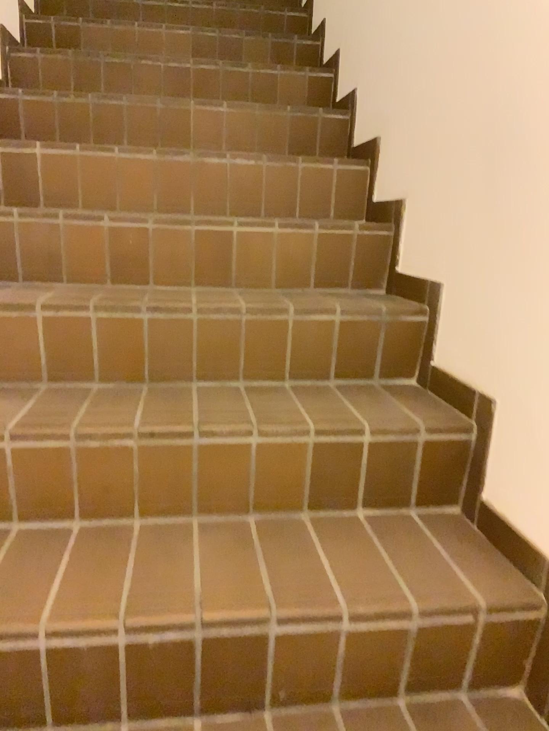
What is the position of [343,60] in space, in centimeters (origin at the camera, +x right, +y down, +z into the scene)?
(25, -107, 219)

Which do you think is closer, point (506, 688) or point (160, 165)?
point (506, 688)

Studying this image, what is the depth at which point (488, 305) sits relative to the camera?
113 cm

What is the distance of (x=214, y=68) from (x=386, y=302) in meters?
1.41

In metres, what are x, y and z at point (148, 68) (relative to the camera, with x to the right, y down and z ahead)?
(-0.46, -1.06, 2.25)

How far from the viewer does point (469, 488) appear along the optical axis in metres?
1.17

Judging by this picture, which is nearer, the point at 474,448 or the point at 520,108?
the point at 520,108

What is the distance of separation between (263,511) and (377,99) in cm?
126

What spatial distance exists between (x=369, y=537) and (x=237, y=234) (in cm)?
83

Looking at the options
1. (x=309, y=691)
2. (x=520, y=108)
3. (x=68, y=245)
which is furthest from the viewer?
(x=68, y=245)

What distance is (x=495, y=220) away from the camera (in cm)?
111

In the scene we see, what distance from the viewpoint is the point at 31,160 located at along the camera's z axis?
5.79ft

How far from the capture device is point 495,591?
0.98m

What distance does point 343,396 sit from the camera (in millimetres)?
1337

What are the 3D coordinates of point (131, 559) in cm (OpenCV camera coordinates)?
(-22, 31, 94)

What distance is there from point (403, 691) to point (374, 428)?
435 mm

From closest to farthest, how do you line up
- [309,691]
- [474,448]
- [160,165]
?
[309,691] < [474,448] < [160,165]

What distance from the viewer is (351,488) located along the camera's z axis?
116 cm

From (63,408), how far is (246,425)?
37 centimetres

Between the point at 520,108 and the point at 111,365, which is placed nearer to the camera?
the point at 520,108

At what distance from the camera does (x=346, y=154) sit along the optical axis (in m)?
1.97

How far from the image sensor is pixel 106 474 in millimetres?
1080

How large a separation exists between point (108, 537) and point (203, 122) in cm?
147
